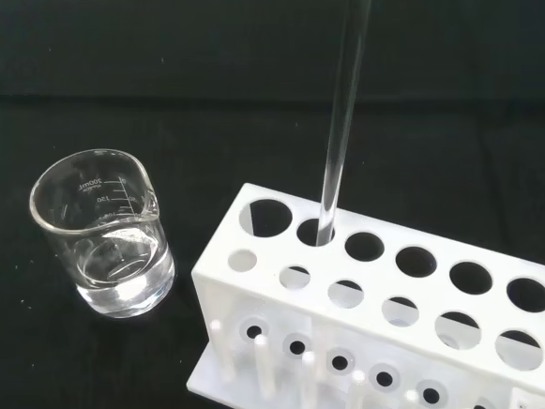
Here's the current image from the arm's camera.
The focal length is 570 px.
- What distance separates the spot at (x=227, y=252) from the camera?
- 31.4 centimeters.
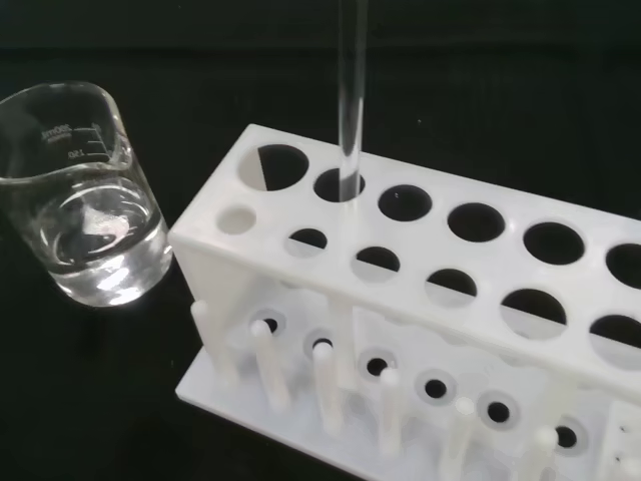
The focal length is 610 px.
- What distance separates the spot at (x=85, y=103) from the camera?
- 29.7 centimeters.
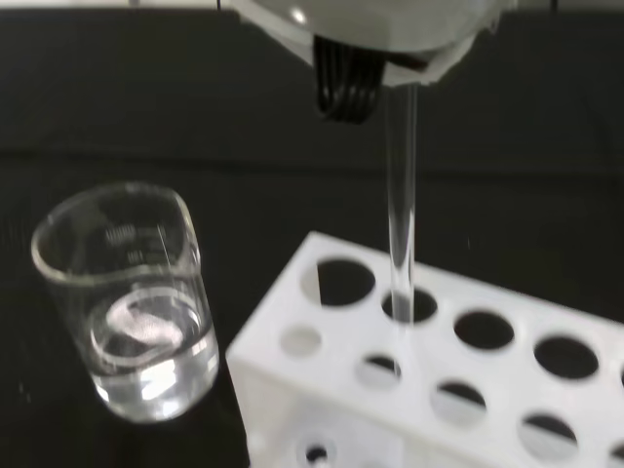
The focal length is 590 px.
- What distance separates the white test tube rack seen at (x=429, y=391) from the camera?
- 20.5 centimeters.
